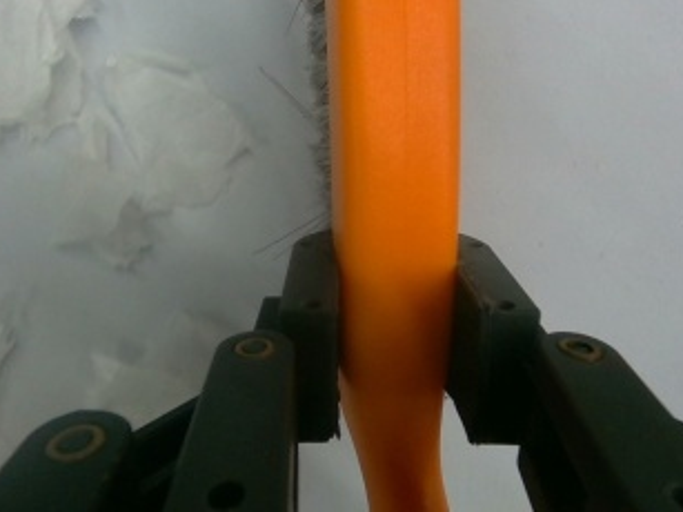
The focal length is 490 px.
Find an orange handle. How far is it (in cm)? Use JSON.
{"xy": [394, 14], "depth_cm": 7.9}
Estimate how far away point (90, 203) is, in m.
0.15
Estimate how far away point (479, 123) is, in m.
0.18
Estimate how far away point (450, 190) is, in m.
0.09
